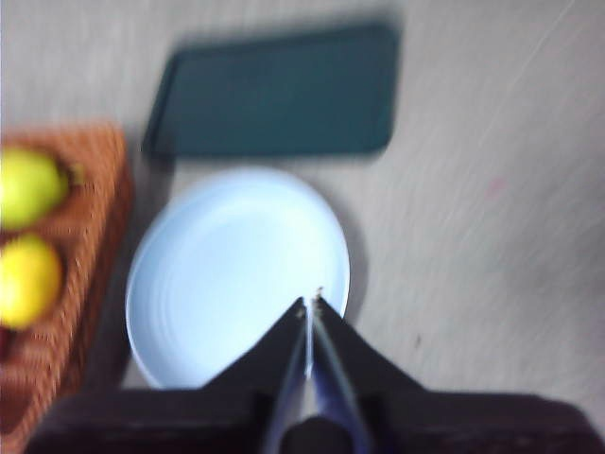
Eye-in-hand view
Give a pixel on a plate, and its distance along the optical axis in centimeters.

(233, 274), 37 centimetres

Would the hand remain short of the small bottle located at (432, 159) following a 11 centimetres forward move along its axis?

can't see any small bottle

